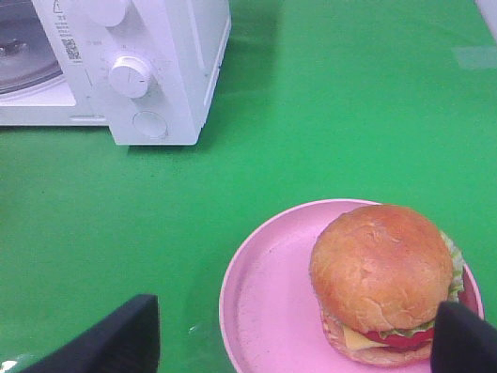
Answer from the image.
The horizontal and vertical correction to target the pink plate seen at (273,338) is 1.7cm to the left and 16.1cm down.
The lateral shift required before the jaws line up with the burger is 5.7cm to the right.
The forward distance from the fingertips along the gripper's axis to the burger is 16.7cm.
